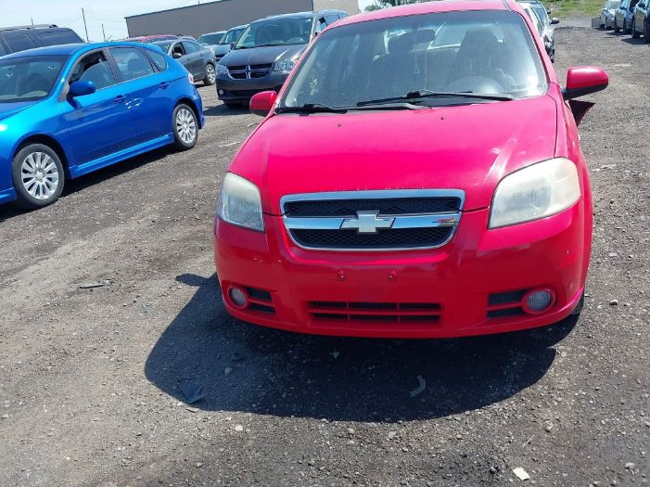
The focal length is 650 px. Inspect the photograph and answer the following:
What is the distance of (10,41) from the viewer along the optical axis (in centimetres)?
1241

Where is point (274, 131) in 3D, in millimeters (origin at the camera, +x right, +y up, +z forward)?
(-300, 661, 3812)

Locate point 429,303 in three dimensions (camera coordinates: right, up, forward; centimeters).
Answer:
(48, -28, 297)

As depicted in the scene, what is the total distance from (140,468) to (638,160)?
19.3 feet

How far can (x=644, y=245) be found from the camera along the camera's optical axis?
4574 millimetres

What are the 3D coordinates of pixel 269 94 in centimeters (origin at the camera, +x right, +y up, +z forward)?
(-41, 110, 478)

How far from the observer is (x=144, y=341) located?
3978mm

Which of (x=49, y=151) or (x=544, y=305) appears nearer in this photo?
(x=544, y=305)

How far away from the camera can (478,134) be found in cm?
326

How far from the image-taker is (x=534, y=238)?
2.89 metres

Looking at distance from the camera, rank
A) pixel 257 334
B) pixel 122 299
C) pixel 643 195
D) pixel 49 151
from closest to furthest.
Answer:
pixel 257 334 → pixel 122 299 → pixel 643 195 → pixel 49 151

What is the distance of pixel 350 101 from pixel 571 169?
1500mm

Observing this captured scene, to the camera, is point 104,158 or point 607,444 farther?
point 104,158

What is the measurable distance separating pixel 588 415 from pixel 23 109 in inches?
263

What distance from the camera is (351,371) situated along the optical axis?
3.40m

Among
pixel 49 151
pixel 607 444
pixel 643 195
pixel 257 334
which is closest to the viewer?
pixel 607 444

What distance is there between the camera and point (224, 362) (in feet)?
11.9

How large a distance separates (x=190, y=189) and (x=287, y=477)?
517 cm

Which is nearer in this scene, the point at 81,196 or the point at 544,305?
the point at 544,305

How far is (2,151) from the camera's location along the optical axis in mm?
6885

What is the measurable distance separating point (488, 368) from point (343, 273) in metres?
0.94

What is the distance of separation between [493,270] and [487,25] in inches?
83.6

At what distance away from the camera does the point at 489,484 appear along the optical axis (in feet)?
8.31
